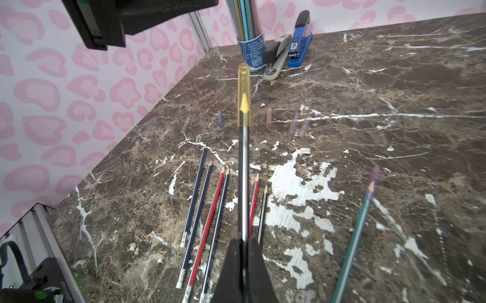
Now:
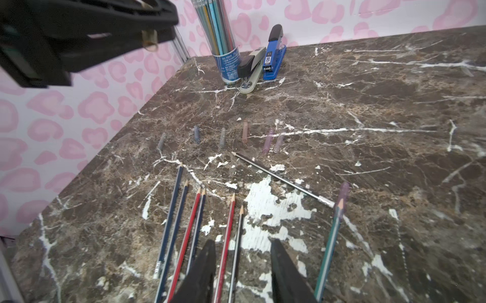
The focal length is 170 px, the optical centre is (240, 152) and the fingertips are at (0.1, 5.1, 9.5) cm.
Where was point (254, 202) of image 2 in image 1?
[278, 183]
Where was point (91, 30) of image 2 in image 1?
out of view
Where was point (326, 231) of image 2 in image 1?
[354, 212]
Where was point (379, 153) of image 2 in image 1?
[414, 139]
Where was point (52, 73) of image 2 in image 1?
[111, 32]
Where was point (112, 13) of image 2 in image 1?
out of view
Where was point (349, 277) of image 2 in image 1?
[379, 257]
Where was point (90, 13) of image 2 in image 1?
out of view
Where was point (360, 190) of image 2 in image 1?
[393, 175]
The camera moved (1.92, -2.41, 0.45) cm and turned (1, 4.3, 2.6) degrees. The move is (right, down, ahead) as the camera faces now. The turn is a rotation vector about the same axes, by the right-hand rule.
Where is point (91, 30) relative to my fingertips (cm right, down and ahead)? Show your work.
In image 1: out of view, so can't triangulate
Estimated depth ≈ 9.7 cm
Right of the camera ≈ -8.6 cm
Down from the camera ≈ -6.5 cm
Offset = (right, down, depth) − fingertips = (-8.6, -6.5, 9.7) − (0.1, 5.1, 9.5) = (-8.7, -11.6, 0.2) cm
Between the fingers? no
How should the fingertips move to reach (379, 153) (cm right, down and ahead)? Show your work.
In image 1: (414, 139)
Lens distortion: small
With the camera's turn undone = (414, 139) rotated by (-1, -4.3, -2.6) degrees = (389, 136)
Disparity in y = 136 − 153 = -17 px
Pixels from centre = 136 − 152 = -16 px
Depth = (focal length × move down − pixels from centre × move ahead) / disparity = (170 × (-2.41) − (-16) × 0.45) / (-17) = (-409.7 − (-7.2)) / (-17) = -402.5 / (-17) = 23.7 cm
Right of the camera = (x − centre x) × depth / focal length = (379 − 240) × 23.7 / 170 = 19.4 cm
Down from the camera = (y − centre y) × depth / focal length = (153 − 152) × 23.7 / 170 = 0.1 cm
Offset = (right, down, depth) − fingertips = (19.4, 0.1, 23.7) − (0.1, 5.1, 9.5) = (19.3, -5.0, 14.2) cm
Between the fingers? no
